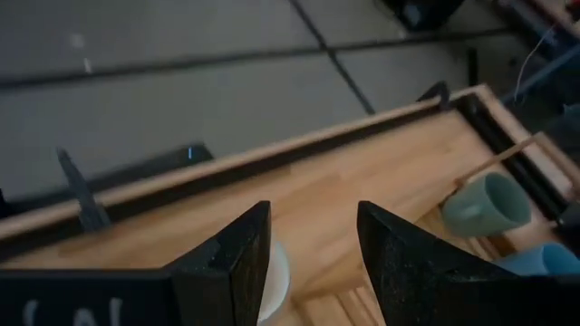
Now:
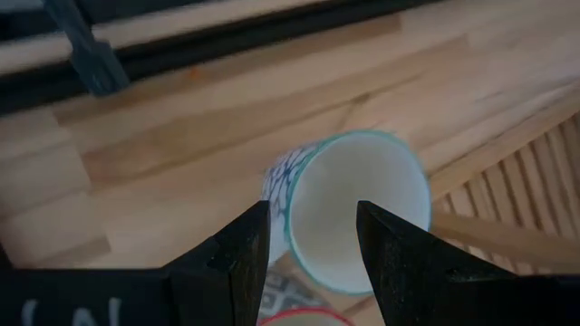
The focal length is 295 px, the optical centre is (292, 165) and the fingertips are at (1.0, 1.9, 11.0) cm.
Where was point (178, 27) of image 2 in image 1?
[146, 190]
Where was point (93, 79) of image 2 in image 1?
[90, 223]
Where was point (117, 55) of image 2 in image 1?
[105, 209]
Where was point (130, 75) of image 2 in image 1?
[112, 221]
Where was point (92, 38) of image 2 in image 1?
[93, 199]
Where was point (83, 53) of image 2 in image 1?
[86, 209]
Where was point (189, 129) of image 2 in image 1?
[148, 252]
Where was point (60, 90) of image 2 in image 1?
[64, 233]
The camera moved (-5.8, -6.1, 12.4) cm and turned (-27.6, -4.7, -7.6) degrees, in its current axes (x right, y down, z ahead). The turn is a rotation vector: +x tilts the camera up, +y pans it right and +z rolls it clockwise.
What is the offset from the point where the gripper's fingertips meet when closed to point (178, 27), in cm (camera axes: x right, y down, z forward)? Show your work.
Same point in image 1: (146, 190)
Lens distortion: small
With the camera's turn undone = (146, 190) rotated by (27.6, 4.7, 7.6) degrees = (171, 23)
Disparity in x = 171 - 178 = -7 px, too small to triangulate
Depth by eye ~ 20.6 cm
Right of the camera ~ -8.0 cm
Down from the camera ~ -9.8 cm
From the fingertips = (right, down, depth) - fingertips = (-8.0, -9.8, 20.6) - (1.0, 1.9, 11.0) = (-9.0, -11.7, 9.6) cm
Between the fingers? no
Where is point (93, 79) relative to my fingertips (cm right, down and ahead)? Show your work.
Same point in image 1: (90, 223)
Lens distortion: small, but the point shifts too little to triangulate reliably
Depth by eye ~ 17.9 cm
Right of the camera ~ -12.2 cm
Down from the camera ~ -5.4 cm
From the fingertips = (right, down, depth) - fingertips = (-12.2, -5.4, 17.9) - (1.0, 1.9, 11.0) = (-13.2, -7.3, 6.9) cm
Between the fingers? no
